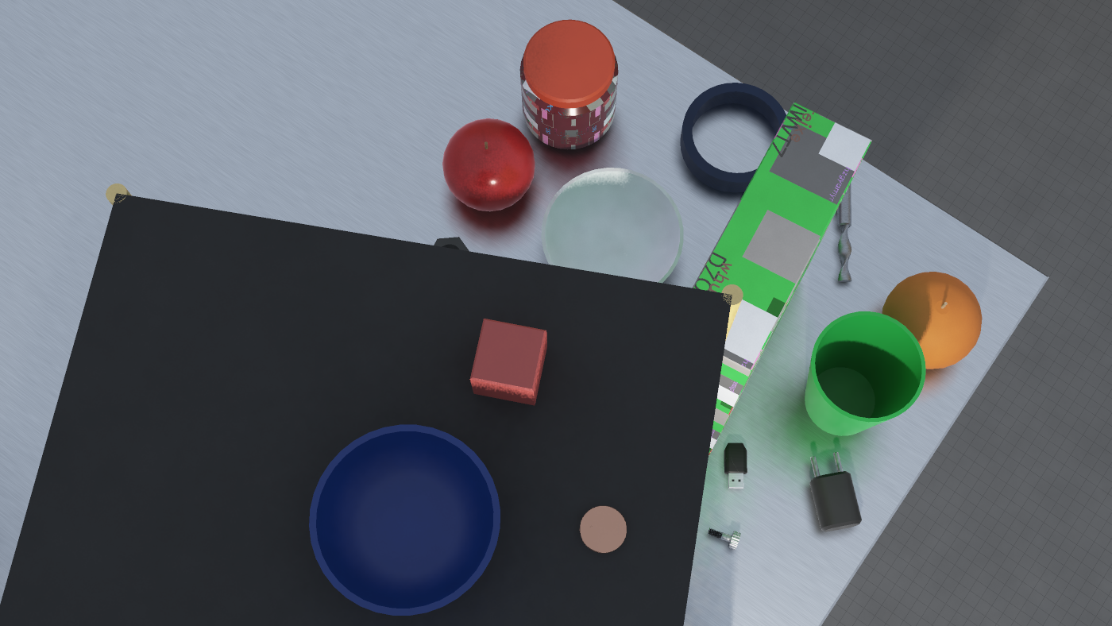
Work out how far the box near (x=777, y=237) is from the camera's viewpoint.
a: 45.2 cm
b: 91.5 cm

b

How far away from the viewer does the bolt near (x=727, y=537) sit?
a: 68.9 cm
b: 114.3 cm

b

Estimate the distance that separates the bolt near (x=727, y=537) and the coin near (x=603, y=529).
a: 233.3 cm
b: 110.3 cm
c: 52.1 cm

c

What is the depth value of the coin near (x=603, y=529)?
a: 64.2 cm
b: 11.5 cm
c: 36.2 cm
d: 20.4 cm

a

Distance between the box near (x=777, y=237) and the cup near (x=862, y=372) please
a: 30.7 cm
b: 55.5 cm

a

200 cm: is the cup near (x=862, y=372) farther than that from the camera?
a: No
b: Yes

a

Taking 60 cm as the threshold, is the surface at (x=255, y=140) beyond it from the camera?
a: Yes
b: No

a

